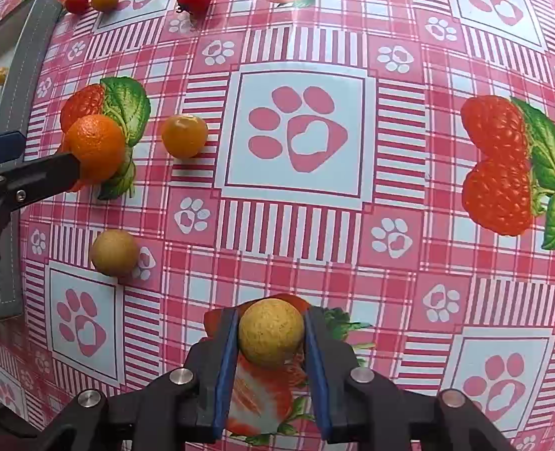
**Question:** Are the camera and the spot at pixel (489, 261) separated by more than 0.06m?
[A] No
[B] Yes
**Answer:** B

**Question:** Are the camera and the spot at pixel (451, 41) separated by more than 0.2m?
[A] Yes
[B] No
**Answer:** B

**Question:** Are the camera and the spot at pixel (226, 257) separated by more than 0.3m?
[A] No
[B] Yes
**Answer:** A

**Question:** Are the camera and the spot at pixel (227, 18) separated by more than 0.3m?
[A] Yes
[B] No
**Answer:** B

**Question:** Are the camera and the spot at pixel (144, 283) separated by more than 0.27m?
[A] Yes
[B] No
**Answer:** B

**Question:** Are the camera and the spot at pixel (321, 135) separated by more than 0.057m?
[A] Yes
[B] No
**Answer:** A

